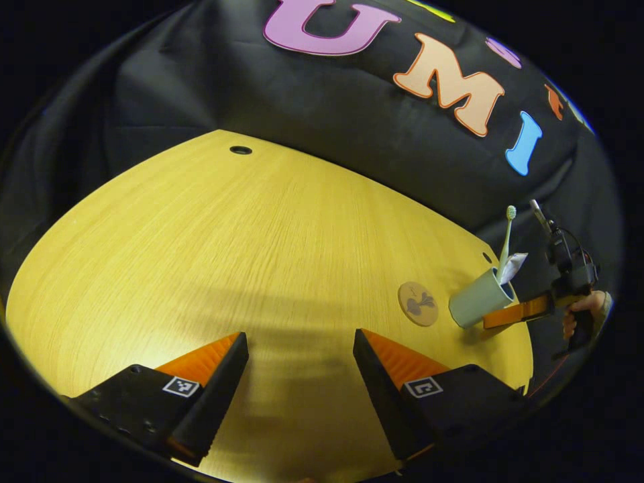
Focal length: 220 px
* **estimated 3D distance, the round brown coaster at (418, 303) to the cup at (478, 298):** 11 cm.
* **estimated 3D distance, the yellow wooden table at (250, 255) to pixel (269, 373):** 15 cm.
* **estimated 3D distance, pixel (281, 241) to pixel (247, 282):** 8 cm.
* **estimated 3D distance, pixel (280, 280) to pixel (352, 227):** 19 cm.
* **estimated 3D distance, pixel (147, 174) to pixel (410, 370):** 45 cm.
* **closest to lens, the round brown coaster at (418, 303) or the yellow wooden table at (250, 255):** The yellow wooden table.
